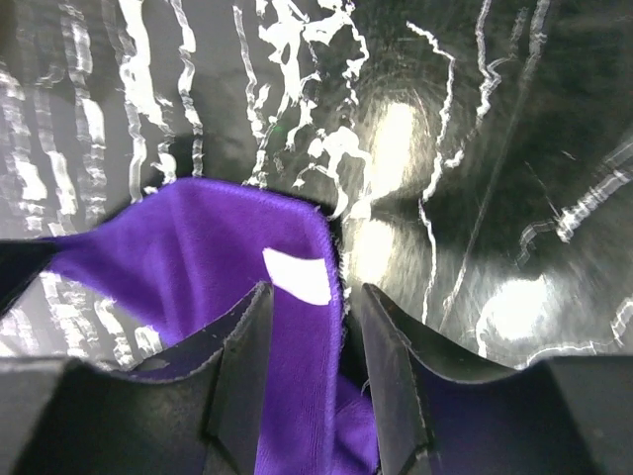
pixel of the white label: (298, 276)
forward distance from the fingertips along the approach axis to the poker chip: Poker chip not visible
